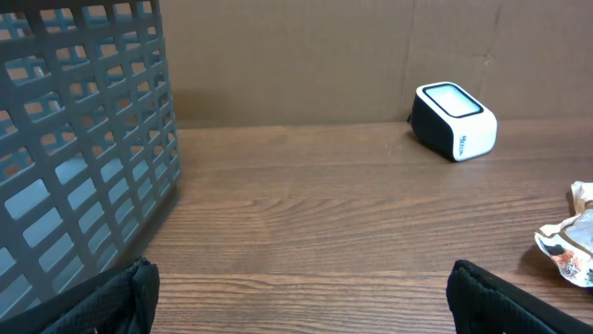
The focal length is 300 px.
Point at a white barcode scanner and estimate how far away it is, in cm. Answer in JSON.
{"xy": [455, 121], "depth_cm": 44.8}
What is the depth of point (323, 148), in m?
0.529
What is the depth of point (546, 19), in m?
0.505
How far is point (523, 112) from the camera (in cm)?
58.9
